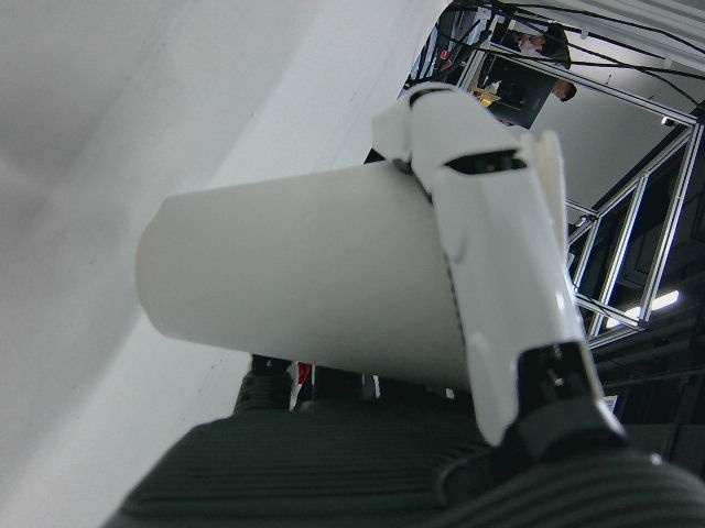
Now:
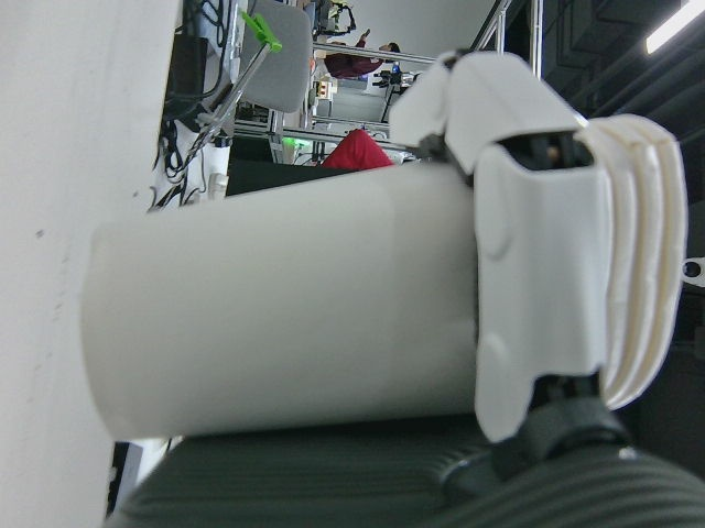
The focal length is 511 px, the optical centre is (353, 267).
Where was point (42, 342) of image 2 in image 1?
[214, 356]
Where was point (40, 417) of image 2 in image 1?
[190, 413]
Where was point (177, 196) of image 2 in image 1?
hidden
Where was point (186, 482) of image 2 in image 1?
on the gripper
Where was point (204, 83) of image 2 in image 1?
hidden
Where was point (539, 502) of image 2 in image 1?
on the gripper
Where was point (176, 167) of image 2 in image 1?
hidden
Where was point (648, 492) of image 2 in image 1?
on the gripper
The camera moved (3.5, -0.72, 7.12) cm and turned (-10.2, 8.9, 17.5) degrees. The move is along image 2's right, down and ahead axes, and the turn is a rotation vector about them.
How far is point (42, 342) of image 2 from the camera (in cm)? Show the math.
Match in image 1: (214, 356)
Lens distortion: small
Without the rotation = (214, 356) rotated by (10.2, -8.9, -17.5) degrees = (151, 318)
Shift in x = 151 - 42 = 109 px
Pixels from centre = 151 - 353 = -202 px
Depth = (focal length * move right - pixels from centre * move ahead) / shift = (511 * 3.5 - (-202) * 7.12) / 109 = (1788.5 - (-1438.24)) / 109 = 3226.74 / 109 = 29.6 cm
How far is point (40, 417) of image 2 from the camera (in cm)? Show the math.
Match in image 1: (190, 413)
Lens distortion: small
Without the rotation = (190, 413) rotated by (10.2, -8.9, -17.5) degrees = (148, 379)
Shift in x = 148 - 40 = 108 px
Pixels from centre = 148 - 353 = -205 px
Depth = (focal length * move right - pixels from centre * move ahead) / shift = (511 * 3.5 - (-205) * 7.12) / 108 = (1788.5 - (-1459.6)) / 108 = 3248.1 / 108 = 30.1 cm
